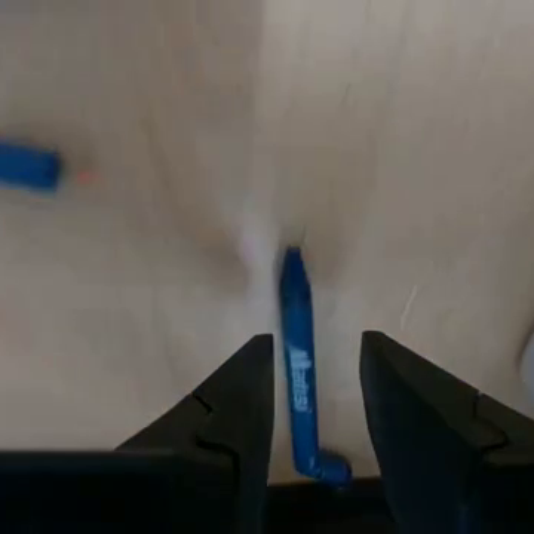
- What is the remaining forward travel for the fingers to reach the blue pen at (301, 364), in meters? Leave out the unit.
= 0.014
